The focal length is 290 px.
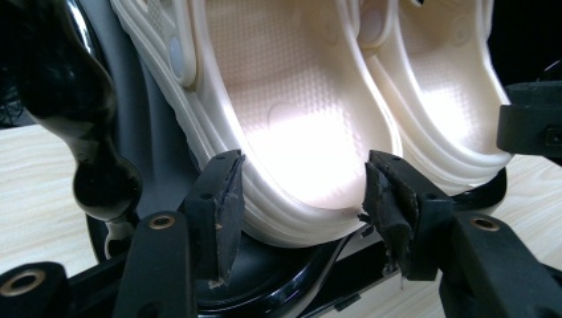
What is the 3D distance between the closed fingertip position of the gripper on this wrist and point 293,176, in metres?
0.02

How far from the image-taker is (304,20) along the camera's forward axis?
0.513 feet

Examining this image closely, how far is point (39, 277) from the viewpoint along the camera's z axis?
2.06 inches

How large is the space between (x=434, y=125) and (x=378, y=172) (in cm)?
7.4

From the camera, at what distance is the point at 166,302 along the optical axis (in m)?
0.05

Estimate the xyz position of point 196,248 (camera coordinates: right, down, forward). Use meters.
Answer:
(-0.021, 0.022, 0.072)

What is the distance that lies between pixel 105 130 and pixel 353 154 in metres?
0.11

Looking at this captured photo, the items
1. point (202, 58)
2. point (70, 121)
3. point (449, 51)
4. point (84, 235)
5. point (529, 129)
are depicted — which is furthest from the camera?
point (84, 235)

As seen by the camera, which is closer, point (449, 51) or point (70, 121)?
point (70, 121)

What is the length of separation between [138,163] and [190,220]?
0.314ft

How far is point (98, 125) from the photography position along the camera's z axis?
60mm

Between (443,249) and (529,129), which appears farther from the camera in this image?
(529,129)

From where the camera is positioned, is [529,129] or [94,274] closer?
[94,274]

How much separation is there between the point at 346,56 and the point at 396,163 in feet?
0.26

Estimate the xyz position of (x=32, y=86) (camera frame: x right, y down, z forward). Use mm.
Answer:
(-45, -13, 51)

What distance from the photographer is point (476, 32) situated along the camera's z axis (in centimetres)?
17.8

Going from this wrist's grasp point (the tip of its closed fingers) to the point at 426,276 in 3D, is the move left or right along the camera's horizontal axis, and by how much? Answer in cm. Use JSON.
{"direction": "right", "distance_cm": 2.9}

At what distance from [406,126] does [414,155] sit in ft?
0.06

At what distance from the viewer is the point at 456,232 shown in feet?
0.22

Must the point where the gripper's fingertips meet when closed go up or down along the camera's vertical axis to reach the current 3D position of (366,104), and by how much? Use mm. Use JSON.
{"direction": "up", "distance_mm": 36}

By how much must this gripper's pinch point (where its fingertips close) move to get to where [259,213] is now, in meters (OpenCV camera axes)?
(-0.018, 0.015, 0.003)

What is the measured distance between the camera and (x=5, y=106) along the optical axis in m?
1.31

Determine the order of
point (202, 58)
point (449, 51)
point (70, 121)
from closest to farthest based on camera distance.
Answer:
point (70, 121)
point (202, 58)
point (449, 51)

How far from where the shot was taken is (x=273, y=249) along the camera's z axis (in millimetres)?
146

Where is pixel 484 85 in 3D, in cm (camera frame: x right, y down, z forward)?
(12.5, -4.6, 17.6)

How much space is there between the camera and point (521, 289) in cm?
4.9

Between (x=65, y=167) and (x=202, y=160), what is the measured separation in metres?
0.27
